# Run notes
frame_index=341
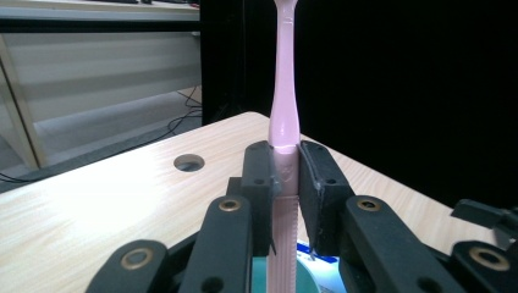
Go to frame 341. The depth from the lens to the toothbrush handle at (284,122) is 10 centimeters.
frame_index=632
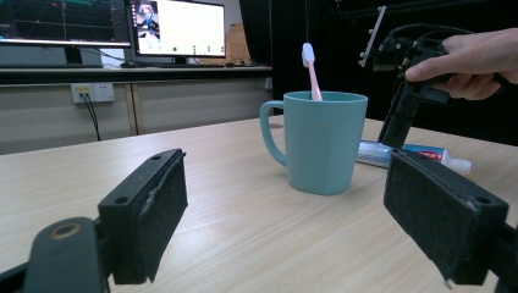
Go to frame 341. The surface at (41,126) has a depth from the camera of 148 centimeters.
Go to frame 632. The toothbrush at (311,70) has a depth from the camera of 32 centimeters.
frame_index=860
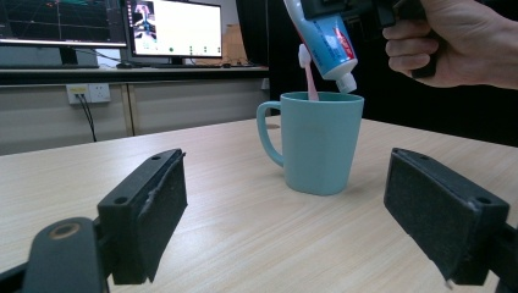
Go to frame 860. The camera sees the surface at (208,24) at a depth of 176 centimeters.
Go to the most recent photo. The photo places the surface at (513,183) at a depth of 31 centimeters.
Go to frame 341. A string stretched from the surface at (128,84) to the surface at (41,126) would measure 57 centimeters.
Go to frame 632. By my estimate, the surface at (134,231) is 6 centimeters from the camera.
